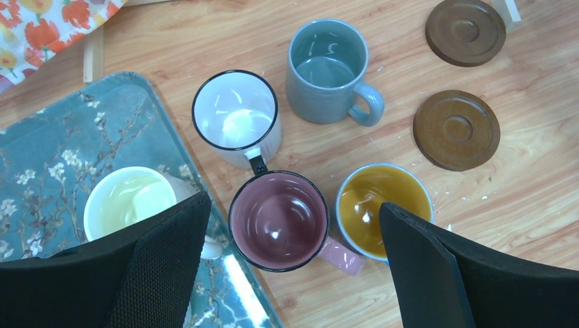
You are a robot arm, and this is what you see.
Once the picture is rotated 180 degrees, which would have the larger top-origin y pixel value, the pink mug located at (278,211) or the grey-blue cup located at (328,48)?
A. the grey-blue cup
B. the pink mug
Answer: A
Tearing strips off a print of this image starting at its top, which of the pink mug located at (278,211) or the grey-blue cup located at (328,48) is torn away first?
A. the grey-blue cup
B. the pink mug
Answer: A
